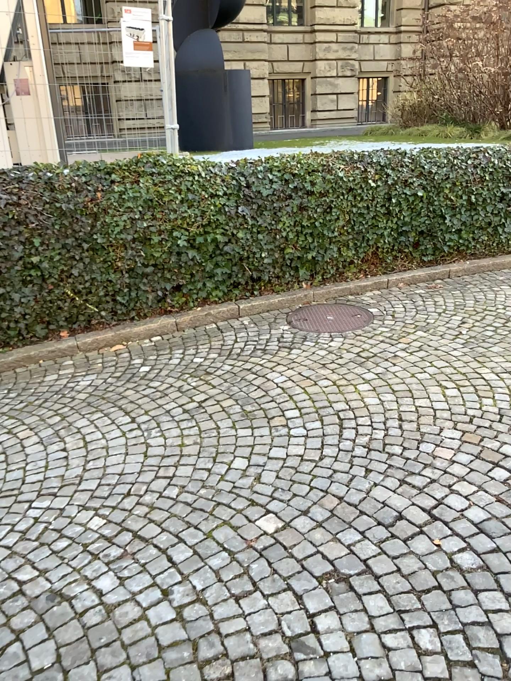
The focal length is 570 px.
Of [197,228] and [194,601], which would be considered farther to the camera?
[197,228]

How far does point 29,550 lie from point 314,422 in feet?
5.33

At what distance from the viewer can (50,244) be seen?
15.0 feet

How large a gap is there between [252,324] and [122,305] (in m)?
1.15

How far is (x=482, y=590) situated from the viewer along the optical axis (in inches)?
82.1

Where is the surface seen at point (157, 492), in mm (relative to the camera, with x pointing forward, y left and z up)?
(2797, 482, -788)

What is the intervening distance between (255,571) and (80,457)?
1355 millimetres

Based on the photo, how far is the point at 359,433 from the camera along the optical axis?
3.15 meters

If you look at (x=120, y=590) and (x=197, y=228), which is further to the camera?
(x=197, y=228)

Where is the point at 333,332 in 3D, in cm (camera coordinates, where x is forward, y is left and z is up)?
(456, -63, 0)

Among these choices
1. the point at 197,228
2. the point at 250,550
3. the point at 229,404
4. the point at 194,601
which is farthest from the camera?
the point at 197,228

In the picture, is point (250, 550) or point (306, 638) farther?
point (250, 550)

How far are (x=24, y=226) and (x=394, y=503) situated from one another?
11.6 ft

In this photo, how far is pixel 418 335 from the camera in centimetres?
443

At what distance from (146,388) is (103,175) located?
77.8 inches

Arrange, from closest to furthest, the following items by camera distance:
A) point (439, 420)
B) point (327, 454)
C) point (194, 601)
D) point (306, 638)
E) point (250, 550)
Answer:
point (306, 638), point (194, 601), point (250, 550), point (327, 454), point (439, 420)

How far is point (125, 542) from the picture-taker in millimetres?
2459

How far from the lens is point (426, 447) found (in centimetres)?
297

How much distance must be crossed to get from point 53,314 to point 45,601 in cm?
293

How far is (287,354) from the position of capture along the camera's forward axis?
425 centimetres

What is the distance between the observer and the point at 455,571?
2.18 m

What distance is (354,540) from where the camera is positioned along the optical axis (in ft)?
7.80

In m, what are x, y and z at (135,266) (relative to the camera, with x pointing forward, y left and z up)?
(4.86, 1.02, 0.58)
